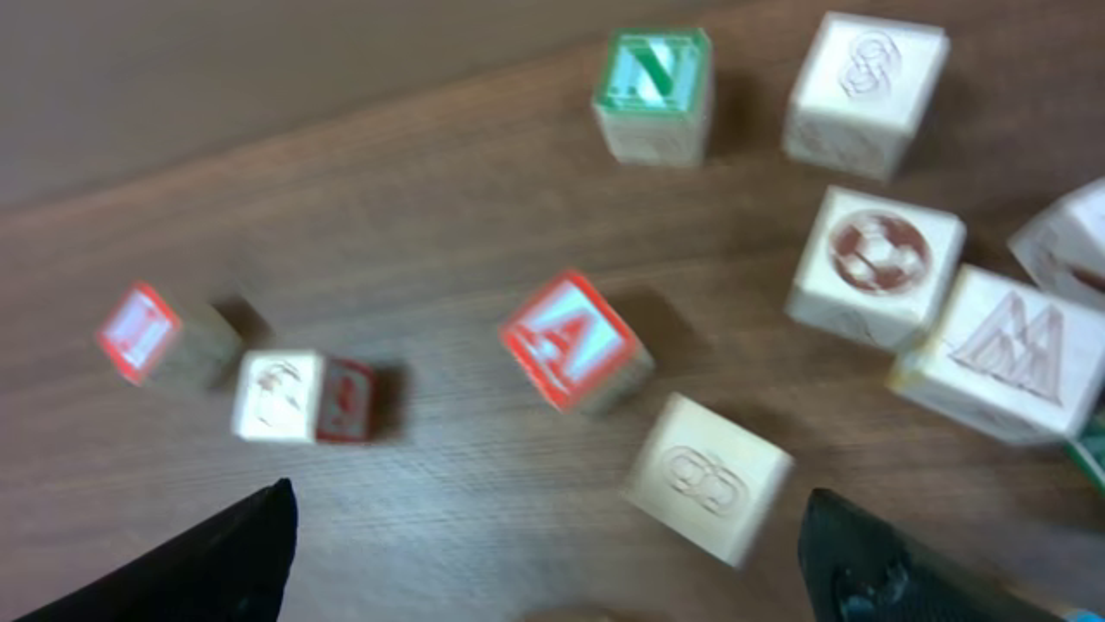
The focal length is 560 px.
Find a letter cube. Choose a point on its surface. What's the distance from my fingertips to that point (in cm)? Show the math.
Where the fingertips would meet: pixel (546, 515), depth ≈ 9.5 cm
Letter cube: pixel (1003, 370), depth ≈ 12.6 cm
Forward = object depth - fingertip depth = 12.6 - 9.5 = 3.1 cm
Right of the fingertips ≈ 10.4 cm
Down from the fingertips ≈ -2.1 cm
Straight-line distance = sqrt(forward^2 + right^2 + down^2) = sqrt(3.1^2 + 10.4^2 + (-2.1)^2) = 11.1 cm
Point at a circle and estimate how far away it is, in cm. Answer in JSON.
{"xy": [881, 253], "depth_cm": 14.0}
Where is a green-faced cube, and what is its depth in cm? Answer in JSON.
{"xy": [653, 95], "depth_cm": 17.3}
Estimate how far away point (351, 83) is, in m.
0.240
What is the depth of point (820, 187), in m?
0.178
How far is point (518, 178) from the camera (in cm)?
21.7
